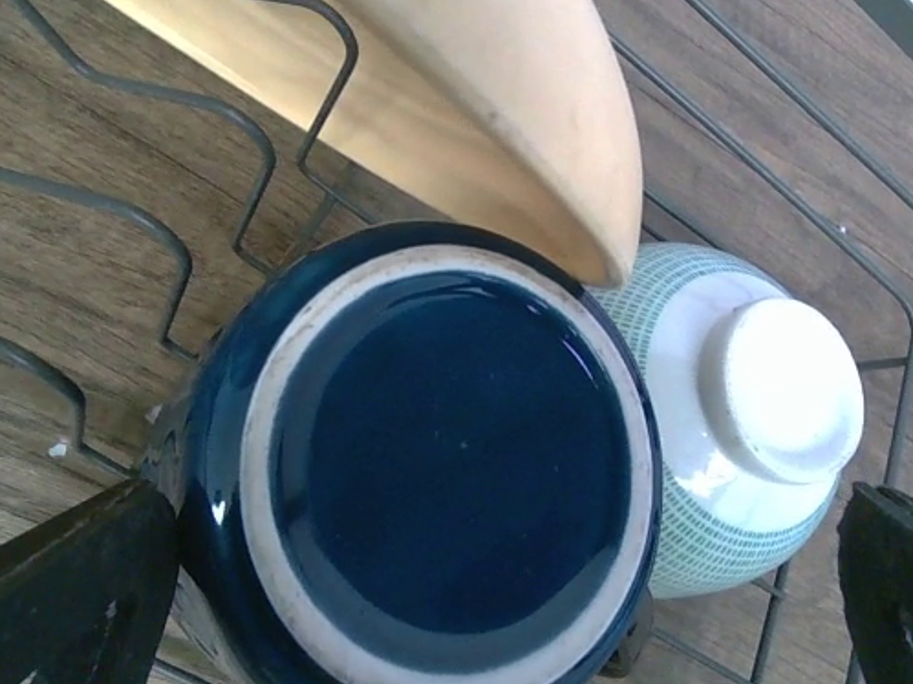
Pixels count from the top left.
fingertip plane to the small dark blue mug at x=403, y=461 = 1.1cm.
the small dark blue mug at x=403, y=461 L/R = Left.
